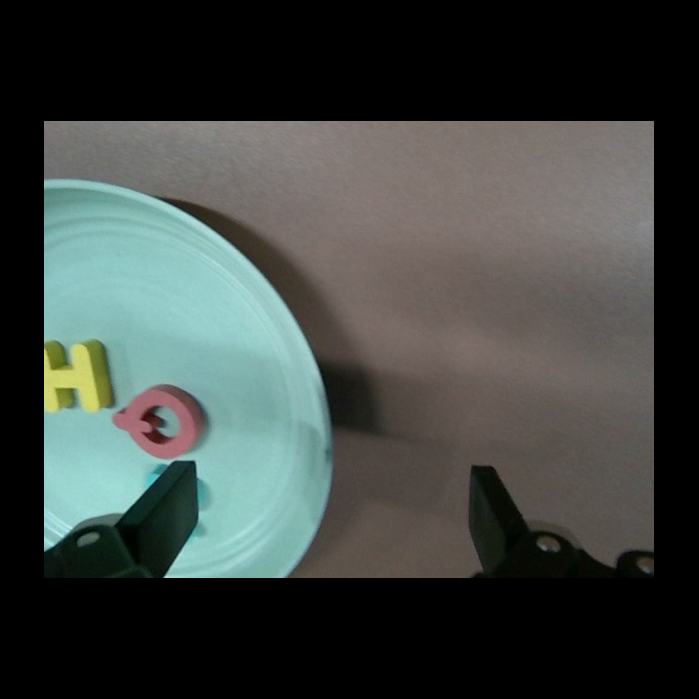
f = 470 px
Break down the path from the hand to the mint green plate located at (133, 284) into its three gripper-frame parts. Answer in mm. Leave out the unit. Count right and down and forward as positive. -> [-89, -71, 41]
